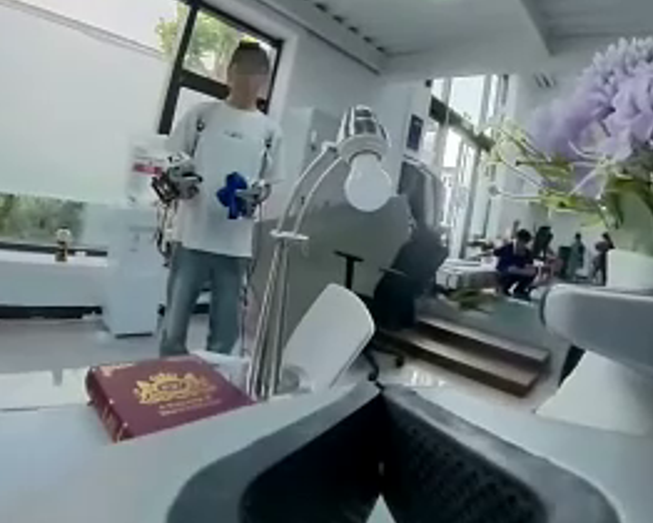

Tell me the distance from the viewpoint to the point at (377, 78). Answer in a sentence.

That's 3.8 meters.

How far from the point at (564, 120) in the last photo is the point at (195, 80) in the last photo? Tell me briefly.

Just about 3.3 meters.

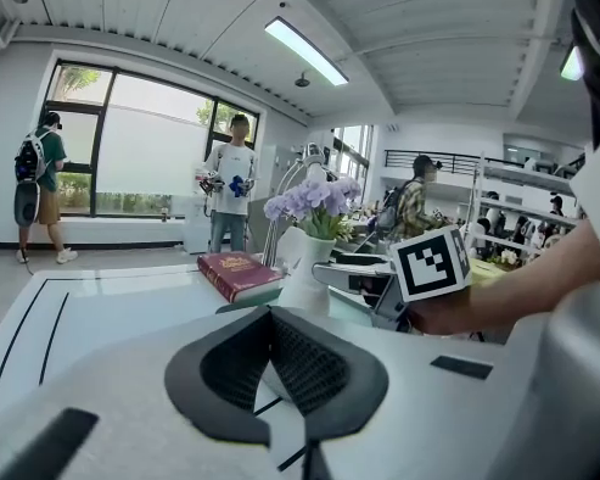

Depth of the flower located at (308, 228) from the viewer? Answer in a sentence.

The camera is 0.3 meters from the flower located at (308, 228).

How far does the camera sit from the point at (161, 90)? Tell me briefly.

Estimated at 1.7 meters.

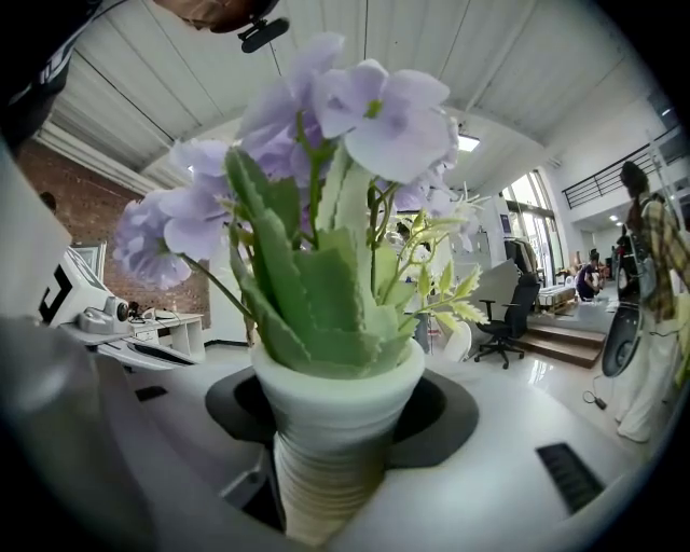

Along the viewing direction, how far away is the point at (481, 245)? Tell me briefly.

About 2.4 meters from the camera.

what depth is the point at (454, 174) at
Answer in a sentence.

I'd say 2.3 meters.

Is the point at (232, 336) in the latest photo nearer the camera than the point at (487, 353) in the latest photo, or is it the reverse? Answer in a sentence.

Pretty sure it's the point at (487, 353) in the latest photo.

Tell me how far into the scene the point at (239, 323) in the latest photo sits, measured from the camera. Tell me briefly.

About 2.8 meters.

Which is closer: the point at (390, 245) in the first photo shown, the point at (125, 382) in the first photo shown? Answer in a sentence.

It's the point at (125, 382) in the first photo shown.

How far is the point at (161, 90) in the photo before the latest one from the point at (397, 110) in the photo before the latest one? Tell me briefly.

Just about 3.8 meters.

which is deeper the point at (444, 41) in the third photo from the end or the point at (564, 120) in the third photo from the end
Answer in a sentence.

The more distant is the point at (444, 41) in the third photo from the end.

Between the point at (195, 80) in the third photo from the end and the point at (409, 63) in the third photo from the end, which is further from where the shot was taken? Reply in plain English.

The point at (409, 63) in the third photo from the end, by depth.

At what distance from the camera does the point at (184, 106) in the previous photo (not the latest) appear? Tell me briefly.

Looks like 2.0 meters.

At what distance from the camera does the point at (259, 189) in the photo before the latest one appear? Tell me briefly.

Maybe 3.2 meters.

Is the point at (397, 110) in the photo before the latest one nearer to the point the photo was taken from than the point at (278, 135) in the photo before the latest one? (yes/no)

yes

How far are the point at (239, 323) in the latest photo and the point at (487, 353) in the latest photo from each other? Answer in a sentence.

I'd say 4.1 meters.

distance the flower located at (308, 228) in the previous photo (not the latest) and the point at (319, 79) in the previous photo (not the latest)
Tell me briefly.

Roughly 3.1 meters in a straight line.

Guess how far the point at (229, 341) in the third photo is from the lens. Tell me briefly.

Roughly 2.8 meters.

